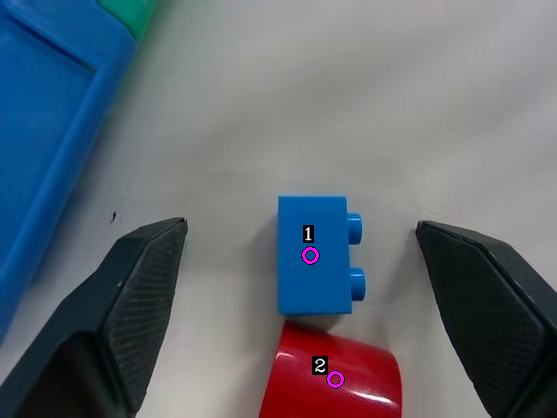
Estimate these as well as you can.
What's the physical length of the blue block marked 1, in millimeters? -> 30
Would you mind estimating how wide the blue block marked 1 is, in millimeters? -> 18
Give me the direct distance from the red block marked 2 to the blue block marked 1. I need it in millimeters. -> 30
